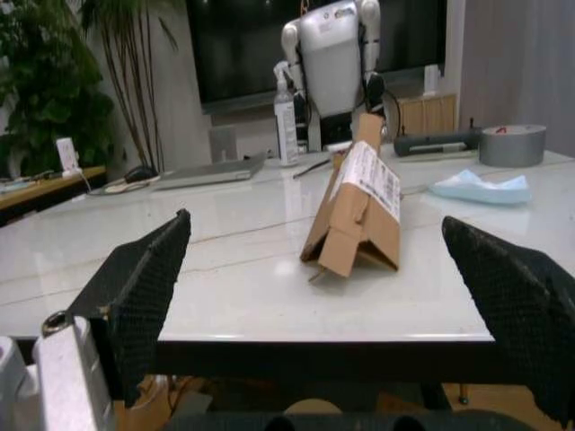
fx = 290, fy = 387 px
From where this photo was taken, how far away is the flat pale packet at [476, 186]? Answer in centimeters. About 43.5 centimeters.
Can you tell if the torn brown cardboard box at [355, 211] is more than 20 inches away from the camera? Nope.
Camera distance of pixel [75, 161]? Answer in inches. About 66.3 inches.
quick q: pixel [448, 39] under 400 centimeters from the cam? Yep.
